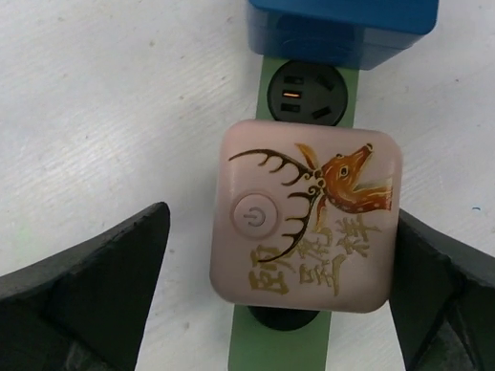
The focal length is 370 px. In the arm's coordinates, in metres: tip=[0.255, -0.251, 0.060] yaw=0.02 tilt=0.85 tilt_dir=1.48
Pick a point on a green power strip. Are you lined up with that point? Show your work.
Green power strip: at (260, 347)
Spot straight below the gripper: (272, 206)
Error right in the picture ≈ -0.002 m
Error up in the picture ≈ -0.069 m
Picture right, in the arm's axes = (cos(yaw), sin(yaw)) = (cos(0.02), sin(0.02)) = (1.000, 0.020)
Picture up, in the arm's axes = (-sin(yaw), cos(yaw)) = (-0.020, 1.000)
Move = error right · picture right + error up · picture up = -0.002 · (1.000, 0.020) + (-0.069) · (-0.020, 1.000) = (-0.001, -0.069) m
Goal = tip + move = (0.255, -0.251) + (-0.001, -0.069) = (0.254, -0.320) m
Length of the move = √((-0.001)² + (-0.069)²) = 0.069 m
Lined up (within 0.02 m)? 0.069 ≥ 0.02, so no
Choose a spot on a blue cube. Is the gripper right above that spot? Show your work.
Blue cube: at (312, 12)
Spot straight below the gripper: (272, 206)
Error right in the picture ≈ 0.008 m
Error up in the picture ≈ 0.064 m
Picture right, in the arm's axes = (cos(yaw), sin(yaw)) = (cos(0.02), sin(0.02)) = (1.000, 0.020)
Picture up, in the arm's axes = (-sin(yaw), cos(yaw)) = (-0.020, 1.000)
Move = error right · picture right + error up · picture up = 0.008 · (1.000, 0.020) + 0.064 · (-0.020, 1.000) = (0.007, 0.064) m
Goal = tip + move = (0.255, -0.251) + (0.007, 0.064) = (0.262, -0.187) m
Length of the move = √(0.007² + 0.064²) = 0.064 m
Lined up (within 0.02 m)? 0.064 ≥ 0.02, so no
